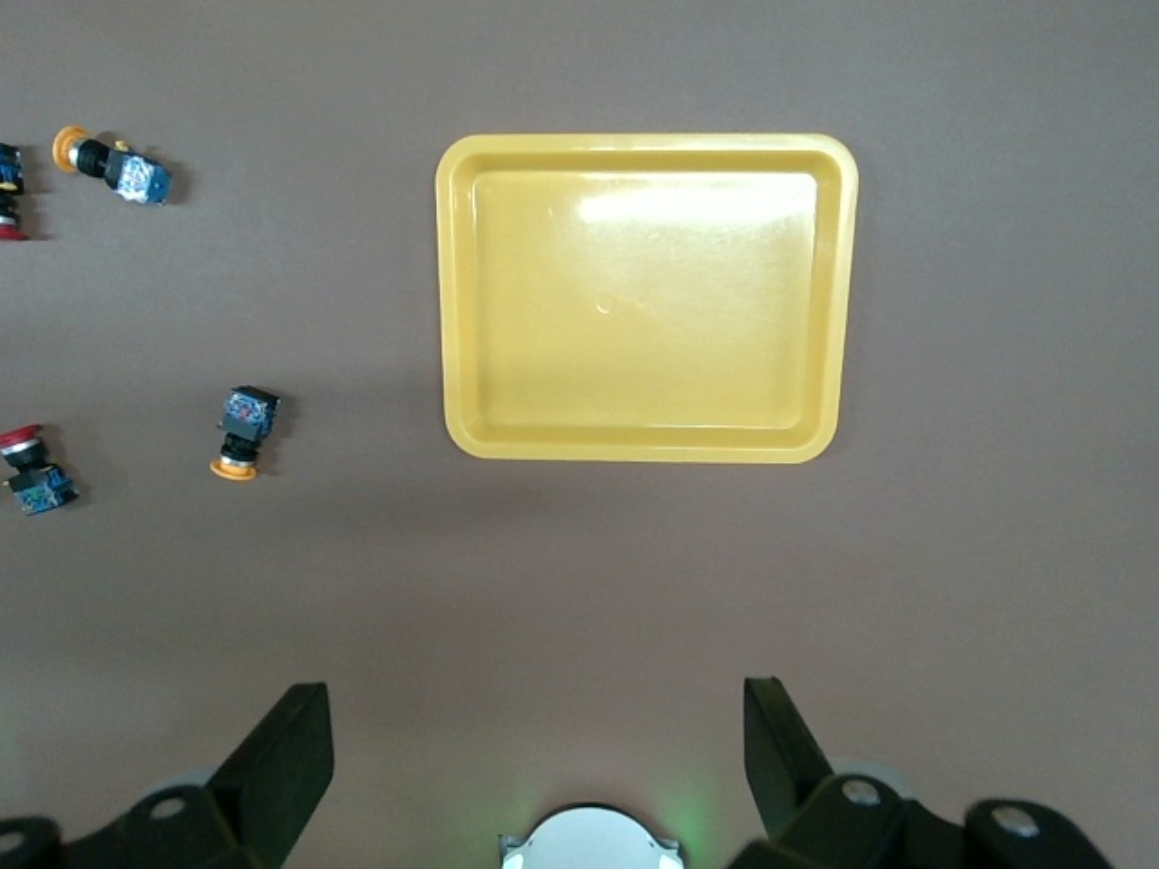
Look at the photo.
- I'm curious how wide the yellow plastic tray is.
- Around 0.328 m, I'd say.
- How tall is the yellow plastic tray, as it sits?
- I'd say 0.027 m.
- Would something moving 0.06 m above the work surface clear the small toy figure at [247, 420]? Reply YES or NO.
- YES
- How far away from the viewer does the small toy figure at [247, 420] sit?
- 0.612 m, roughly.
